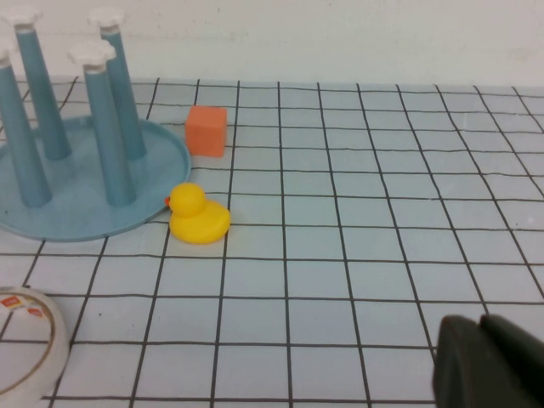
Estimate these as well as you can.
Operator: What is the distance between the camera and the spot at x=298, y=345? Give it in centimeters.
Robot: 32.0 cm
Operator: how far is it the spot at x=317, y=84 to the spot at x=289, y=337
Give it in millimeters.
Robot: 322 mm
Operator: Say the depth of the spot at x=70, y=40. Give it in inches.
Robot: 20.6 in
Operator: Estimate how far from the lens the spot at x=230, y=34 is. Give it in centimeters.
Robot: 52.2 cm
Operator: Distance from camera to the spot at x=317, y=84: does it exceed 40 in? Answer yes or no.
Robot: no
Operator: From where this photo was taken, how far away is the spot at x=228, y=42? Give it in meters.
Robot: 0.527 m
